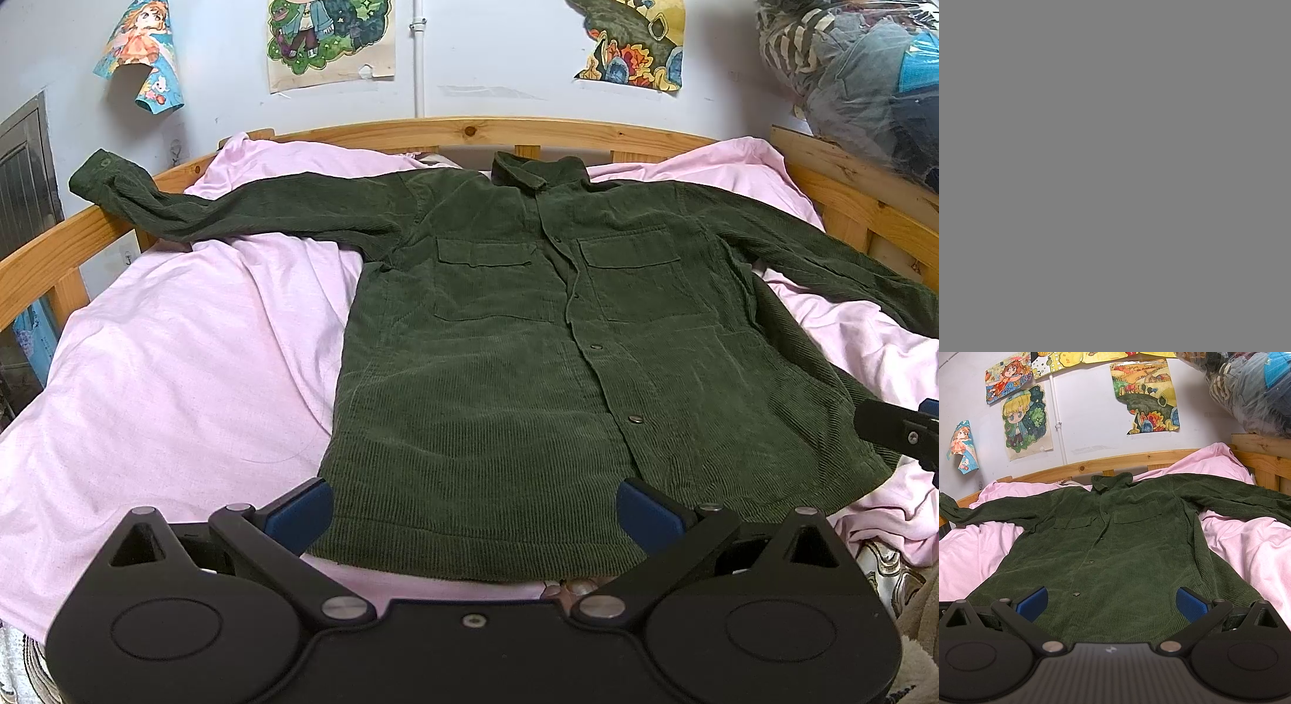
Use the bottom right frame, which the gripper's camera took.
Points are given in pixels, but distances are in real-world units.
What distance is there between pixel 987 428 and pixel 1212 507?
3.734ft

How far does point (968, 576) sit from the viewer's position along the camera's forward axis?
403 millimetres

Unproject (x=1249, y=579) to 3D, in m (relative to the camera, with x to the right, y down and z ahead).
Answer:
(0.212, 0.078, 0.258)

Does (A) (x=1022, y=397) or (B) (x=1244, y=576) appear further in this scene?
(A) (x=1022, y=397)

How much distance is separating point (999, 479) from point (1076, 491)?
1.595ft

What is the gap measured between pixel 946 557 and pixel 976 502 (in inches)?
13.04

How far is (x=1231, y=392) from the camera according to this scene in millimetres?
443

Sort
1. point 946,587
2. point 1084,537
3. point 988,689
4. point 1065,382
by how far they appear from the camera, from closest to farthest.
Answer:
point 988,689 → point 946,587 → point 1084,537 → point 1065,382

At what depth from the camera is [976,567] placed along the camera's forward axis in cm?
43.6

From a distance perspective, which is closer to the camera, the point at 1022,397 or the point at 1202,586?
the point at 1202,586

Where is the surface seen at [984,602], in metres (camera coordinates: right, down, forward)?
(-0.250, 0.138, 0.310)

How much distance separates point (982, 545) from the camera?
0.492 metres

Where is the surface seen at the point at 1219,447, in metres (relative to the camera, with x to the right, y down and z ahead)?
(0.400, -0.315, 0.661)

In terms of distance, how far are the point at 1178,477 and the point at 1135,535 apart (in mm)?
264

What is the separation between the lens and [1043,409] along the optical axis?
802 millimetres

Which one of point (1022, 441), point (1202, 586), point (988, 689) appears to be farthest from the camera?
point (1022, 441)

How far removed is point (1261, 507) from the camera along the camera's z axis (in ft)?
1.355

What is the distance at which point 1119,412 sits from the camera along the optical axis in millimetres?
781

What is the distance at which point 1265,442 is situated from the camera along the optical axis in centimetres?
48.3

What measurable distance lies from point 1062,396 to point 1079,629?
0.933 metres

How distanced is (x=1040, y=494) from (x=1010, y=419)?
51.0 cm

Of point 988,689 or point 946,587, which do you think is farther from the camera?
point 946,587

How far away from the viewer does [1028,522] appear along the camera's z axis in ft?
2.050
